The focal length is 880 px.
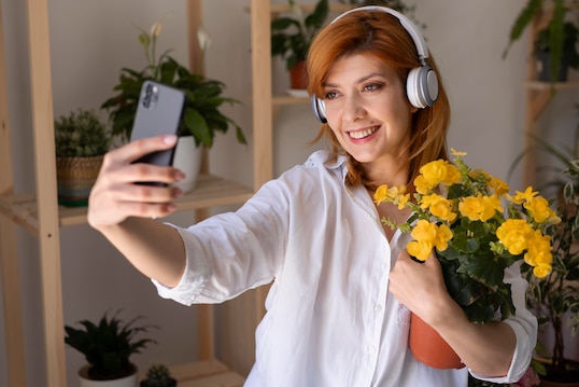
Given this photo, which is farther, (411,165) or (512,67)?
(512,67)

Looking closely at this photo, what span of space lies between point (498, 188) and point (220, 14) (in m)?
1.52

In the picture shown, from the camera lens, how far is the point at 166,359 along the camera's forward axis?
278cm

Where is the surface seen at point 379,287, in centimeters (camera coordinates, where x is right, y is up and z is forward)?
(15, -15, 144)

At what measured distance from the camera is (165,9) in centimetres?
260

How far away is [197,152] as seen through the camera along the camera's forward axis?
7.72 feet

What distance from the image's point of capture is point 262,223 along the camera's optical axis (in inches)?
54.9

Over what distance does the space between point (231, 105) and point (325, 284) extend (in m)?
1.35

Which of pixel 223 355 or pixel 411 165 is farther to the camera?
pixel 223 355

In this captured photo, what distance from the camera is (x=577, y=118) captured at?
364 cm

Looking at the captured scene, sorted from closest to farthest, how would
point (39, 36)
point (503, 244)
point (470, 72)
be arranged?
point (503, 244) → point (39, 36) → point (470, 72)

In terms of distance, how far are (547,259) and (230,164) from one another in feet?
5.49

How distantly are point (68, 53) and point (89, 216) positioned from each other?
5.16 ft

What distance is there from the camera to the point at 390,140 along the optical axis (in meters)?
1.49

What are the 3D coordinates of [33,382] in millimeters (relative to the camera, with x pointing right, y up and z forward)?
(-739, -545, 2553)

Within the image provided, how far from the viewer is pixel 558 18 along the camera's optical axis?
2.81 meters

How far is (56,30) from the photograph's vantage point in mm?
2451

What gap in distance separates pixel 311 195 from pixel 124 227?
19.7 inches

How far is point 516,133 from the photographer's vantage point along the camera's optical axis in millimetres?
3494

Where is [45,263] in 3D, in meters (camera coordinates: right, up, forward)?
(-0.57, -0.16, 2.05)

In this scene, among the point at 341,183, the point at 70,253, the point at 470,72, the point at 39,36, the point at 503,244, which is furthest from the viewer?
the point at 470,72

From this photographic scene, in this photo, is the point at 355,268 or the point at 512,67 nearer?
the point at 355,268

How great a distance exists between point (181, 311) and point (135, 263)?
1669mm
